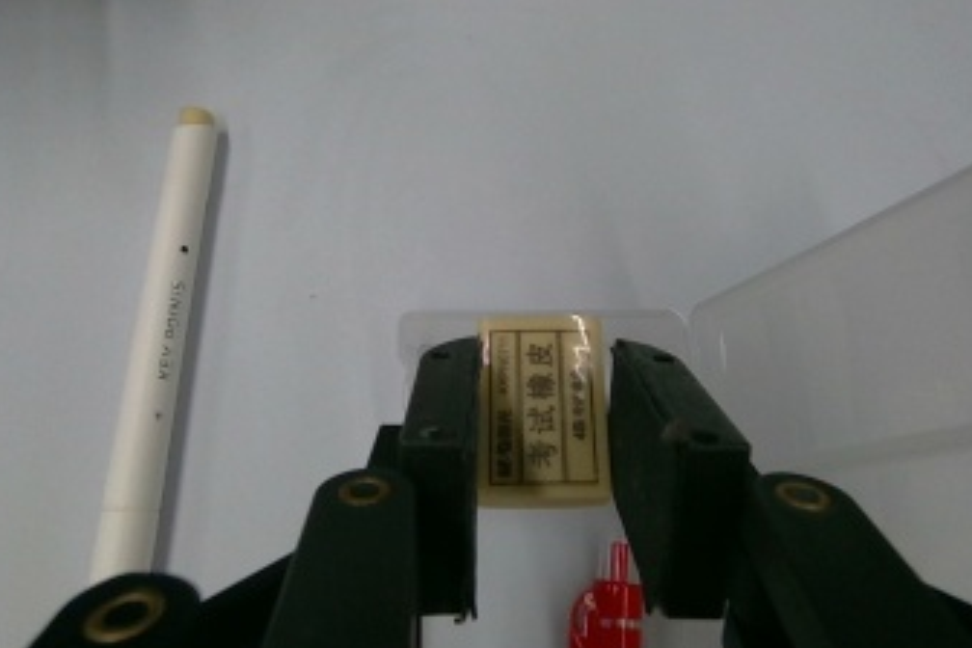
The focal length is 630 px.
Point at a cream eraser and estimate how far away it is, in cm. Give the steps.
Pixel: (545, 458)
Opposite edges: (543, 316), (543, 504)
Apparent size = 504 - 316 = 188 px
Physical size ~ 2.7 cm
Depth = focal length * physical size / apparent size = 630 * 2.7 / 188 = 9.0 cm
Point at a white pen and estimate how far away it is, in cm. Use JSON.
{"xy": [122, 553], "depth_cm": 14.9}
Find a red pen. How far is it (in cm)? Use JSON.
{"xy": [608, 608], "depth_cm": 14.3}
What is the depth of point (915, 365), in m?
0.173
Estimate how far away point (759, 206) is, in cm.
19.0
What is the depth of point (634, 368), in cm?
8.5
